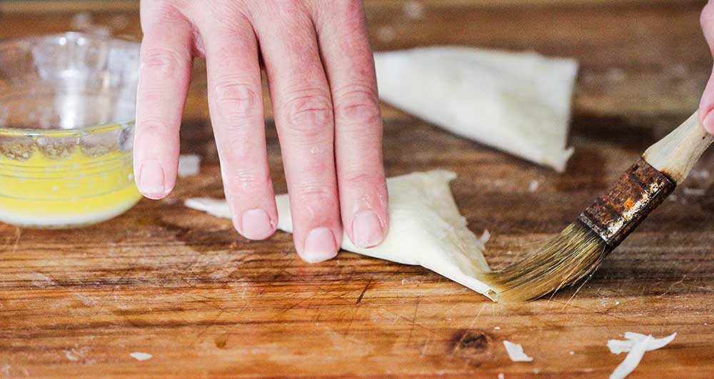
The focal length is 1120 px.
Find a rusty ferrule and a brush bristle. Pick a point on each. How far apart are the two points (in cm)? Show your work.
Rusty ferrule: pixel (627, 203), depth: about 44.1 cm
Brush bristle: pixel (550, 265), depth: about 45.1 cm
Offset in the image plane: about 3.8 cm
Depth offset = 45.1 - 44.1 = 1.0 cm
Total distance = sqrt(offset in the image plane^2 + depth offset^2) = sqrt(3.8^2 + 1.0^2) = 3.9 cm
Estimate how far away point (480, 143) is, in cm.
59.2
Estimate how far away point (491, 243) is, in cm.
49.3
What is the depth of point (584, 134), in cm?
60.2
